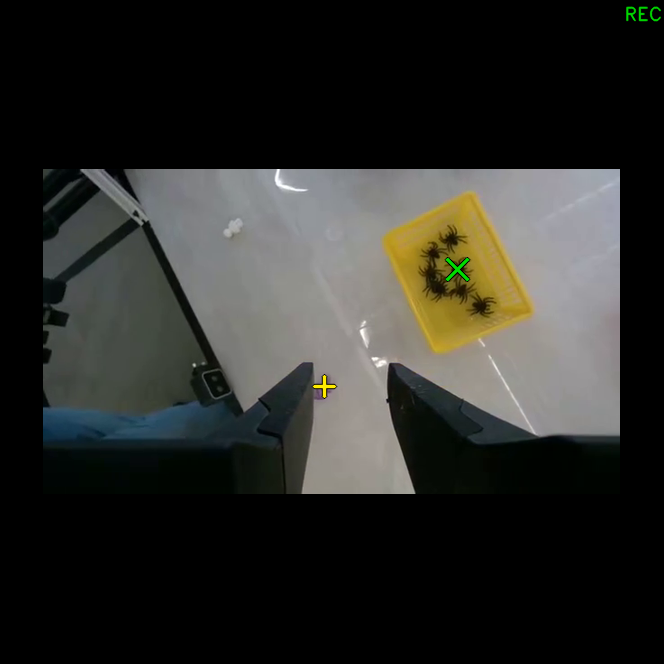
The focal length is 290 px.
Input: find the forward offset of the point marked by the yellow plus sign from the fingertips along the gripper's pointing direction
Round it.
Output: 11 in.
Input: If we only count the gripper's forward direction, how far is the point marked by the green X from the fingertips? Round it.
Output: 11 in.
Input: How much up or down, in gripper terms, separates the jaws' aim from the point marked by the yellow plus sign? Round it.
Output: 7 in down.
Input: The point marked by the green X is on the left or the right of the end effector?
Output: Right.
